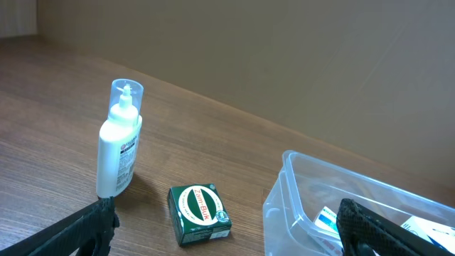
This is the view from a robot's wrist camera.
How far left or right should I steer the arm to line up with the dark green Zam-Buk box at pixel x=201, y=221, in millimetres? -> Maybe 29 millimetres left.
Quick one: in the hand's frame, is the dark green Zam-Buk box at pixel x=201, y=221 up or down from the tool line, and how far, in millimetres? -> Go 135 millimetres down.
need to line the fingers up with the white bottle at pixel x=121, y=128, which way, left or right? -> It's left for the white bottle at pixel x=121, y=128.
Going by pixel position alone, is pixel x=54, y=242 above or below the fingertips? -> In the 2D image, pixel x=54, y=242 is below the fingertips.
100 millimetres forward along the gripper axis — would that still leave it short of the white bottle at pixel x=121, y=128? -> yes
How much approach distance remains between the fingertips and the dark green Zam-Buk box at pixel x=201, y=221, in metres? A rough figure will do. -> 0.12 metres or so.
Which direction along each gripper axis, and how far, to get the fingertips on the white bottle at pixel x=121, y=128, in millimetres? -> Move 106 millimetres left, 29 millimetres down and 135 millimetres forward.
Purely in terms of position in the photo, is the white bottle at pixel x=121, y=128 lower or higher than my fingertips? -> In the photo, the white bottle at pixel x=121, y=128 appears higher than the fingertips.
